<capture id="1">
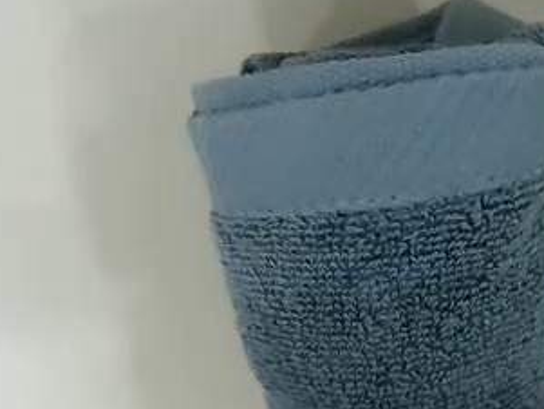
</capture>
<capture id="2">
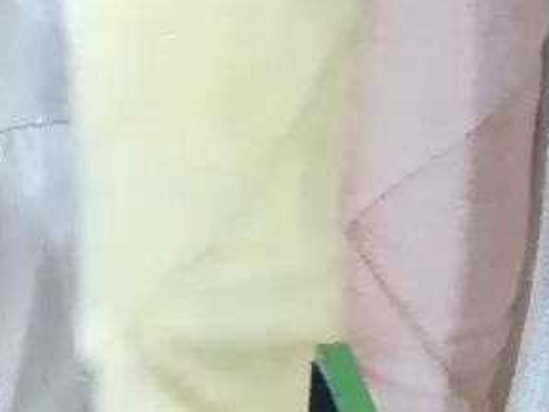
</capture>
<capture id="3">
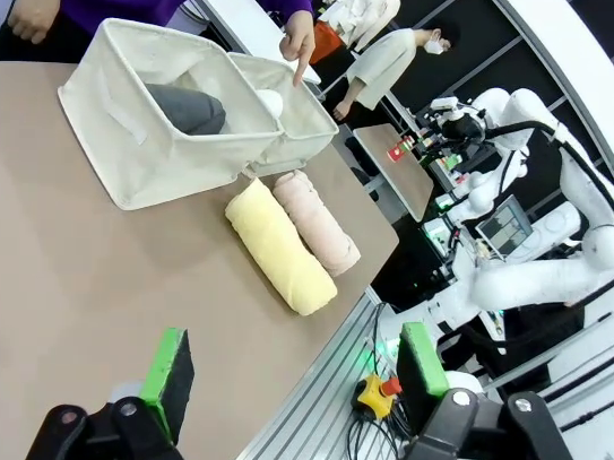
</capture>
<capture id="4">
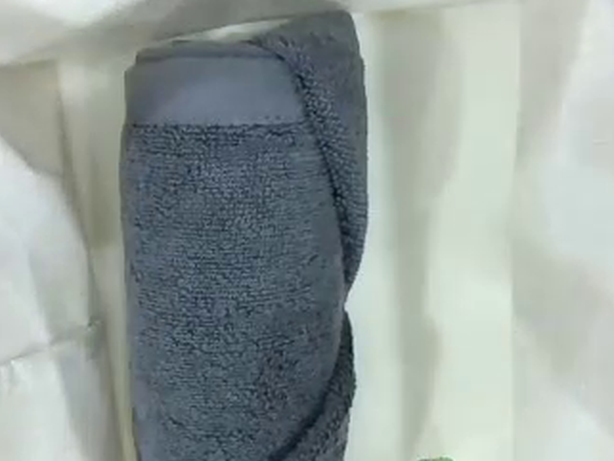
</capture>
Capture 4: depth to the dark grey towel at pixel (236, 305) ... 0.226 m
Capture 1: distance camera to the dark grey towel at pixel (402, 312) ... 0.123 m
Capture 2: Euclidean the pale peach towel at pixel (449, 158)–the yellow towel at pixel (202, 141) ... 0.073 m
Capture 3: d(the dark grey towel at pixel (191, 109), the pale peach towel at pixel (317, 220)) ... 0.304 m
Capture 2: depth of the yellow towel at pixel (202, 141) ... 0.179 m
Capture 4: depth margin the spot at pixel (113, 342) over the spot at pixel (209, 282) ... 0.073 m
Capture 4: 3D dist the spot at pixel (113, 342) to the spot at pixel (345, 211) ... 0.131 m
